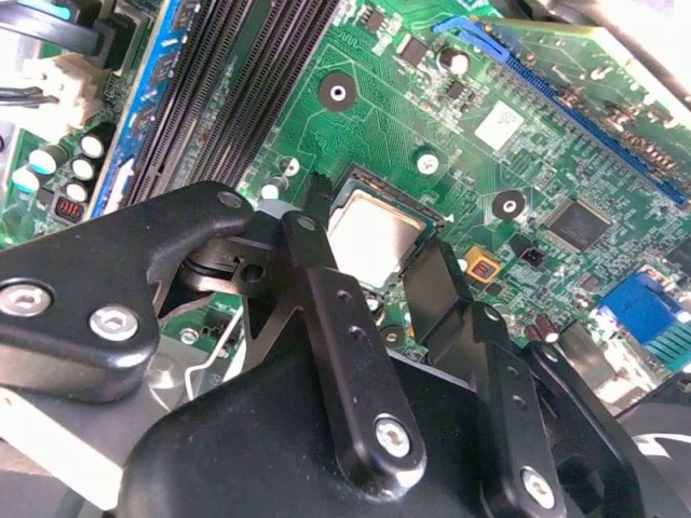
Input: How far does point [524, 383] lie from the point of view of this shot? [m]
Output: 0.10 m
Input: i need the depth for point [628, 257]
[m]
Output: 0.17 m
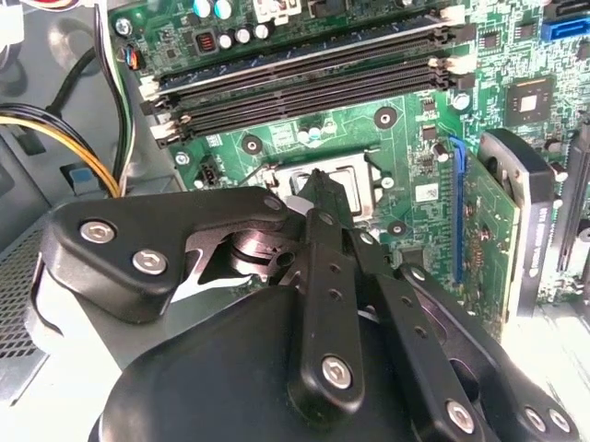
Input: How far does point [176, 19] lie from the point of view of this shot? [m]
Output: 0.18 m
Input: i need the depth for point [454, 28]
[m]
Output: 0.16 m
